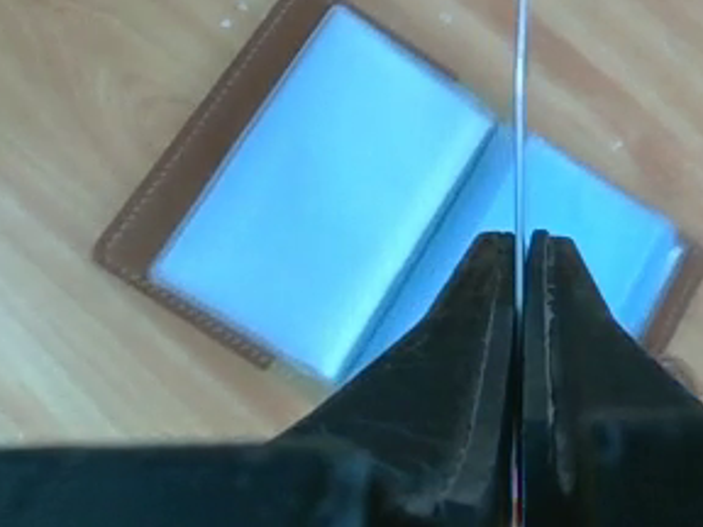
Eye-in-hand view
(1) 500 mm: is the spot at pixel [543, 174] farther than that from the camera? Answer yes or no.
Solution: no
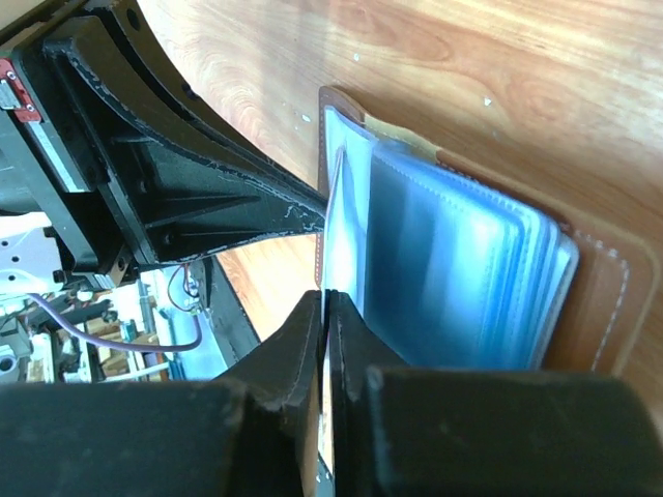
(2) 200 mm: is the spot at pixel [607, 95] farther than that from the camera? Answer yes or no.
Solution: no
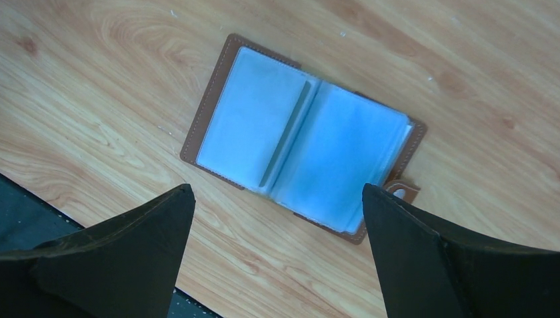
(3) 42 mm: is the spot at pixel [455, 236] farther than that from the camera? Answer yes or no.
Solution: yes
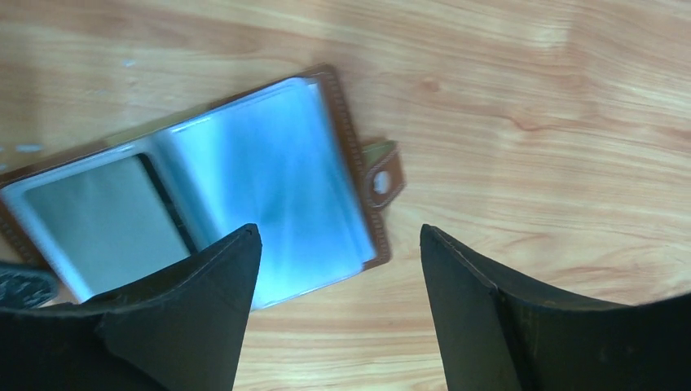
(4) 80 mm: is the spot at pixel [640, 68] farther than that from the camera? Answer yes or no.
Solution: yes
